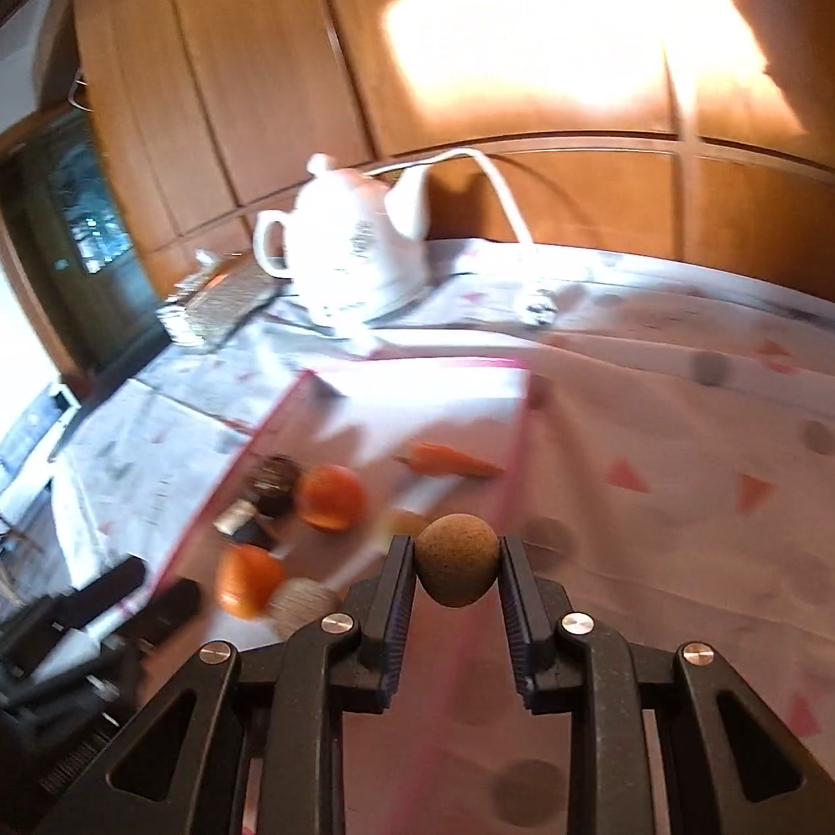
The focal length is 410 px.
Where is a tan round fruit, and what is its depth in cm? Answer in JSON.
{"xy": [458, 553], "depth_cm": 10.9}
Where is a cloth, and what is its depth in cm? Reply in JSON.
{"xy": [760, 472], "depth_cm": 19.8}
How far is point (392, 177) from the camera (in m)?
0.450
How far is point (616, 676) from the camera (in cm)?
6.1
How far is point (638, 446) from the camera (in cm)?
23.2
